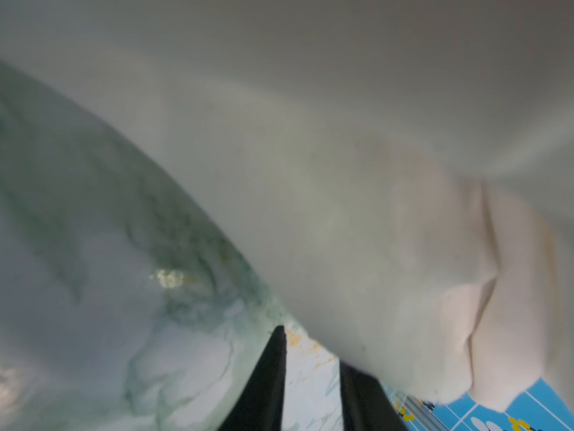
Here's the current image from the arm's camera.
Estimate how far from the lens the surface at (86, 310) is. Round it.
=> 0.07 m
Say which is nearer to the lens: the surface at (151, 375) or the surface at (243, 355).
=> The surface at (151, 375)
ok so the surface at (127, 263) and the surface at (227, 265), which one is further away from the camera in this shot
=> The surface at (227, 265)
